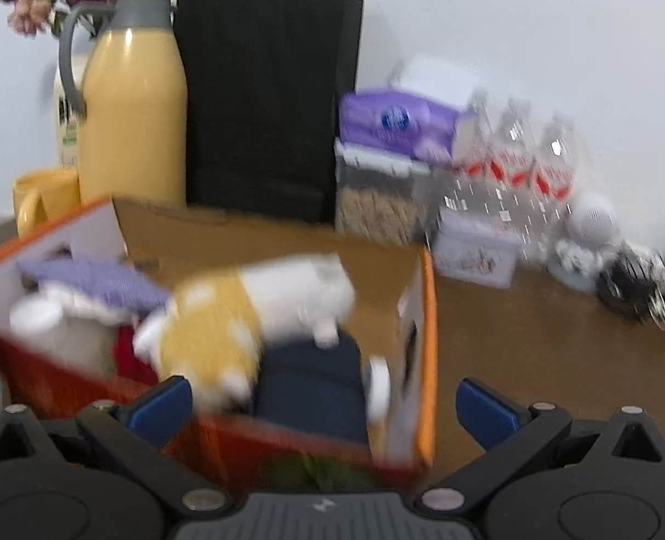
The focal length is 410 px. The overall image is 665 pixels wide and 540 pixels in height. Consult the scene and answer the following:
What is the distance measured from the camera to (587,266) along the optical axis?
50.4cm

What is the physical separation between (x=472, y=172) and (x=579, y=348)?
10.25 inches

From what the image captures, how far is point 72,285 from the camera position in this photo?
0.791 ft

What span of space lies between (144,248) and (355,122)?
0.270 m

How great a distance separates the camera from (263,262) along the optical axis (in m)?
0.379

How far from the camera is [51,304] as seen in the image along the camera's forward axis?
8.61 inches

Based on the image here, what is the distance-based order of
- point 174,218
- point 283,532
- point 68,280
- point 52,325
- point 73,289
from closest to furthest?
point 283,532 → point 52,325 → point 73,289 → point 68,280 → point 174,218

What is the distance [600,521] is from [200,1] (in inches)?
23.87

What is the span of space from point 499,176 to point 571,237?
0.470ft

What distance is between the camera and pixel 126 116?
37.6 cm

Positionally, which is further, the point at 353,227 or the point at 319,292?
the point at 353,227

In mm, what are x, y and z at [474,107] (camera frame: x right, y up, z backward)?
(175, 200, -450)

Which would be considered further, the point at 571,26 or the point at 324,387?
the point at 571,26

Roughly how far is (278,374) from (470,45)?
490mm

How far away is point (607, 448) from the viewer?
62 millimetres

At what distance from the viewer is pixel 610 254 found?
19.43 inches

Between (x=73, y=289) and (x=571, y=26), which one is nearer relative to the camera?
(x=73, y=289)

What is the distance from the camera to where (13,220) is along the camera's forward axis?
1.543ft

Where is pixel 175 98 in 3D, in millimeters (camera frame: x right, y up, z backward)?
(-177, 196, -408)

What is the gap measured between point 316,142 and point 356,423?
13.88 inches

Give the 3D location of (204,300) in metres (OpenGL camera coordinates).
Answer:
(-0.073, -0.017, -0.226)

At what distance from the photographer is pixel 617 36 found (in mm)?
397

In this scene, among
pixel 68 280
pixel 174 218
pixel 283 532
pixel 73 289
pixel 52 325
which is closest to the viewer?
pixel 283 532
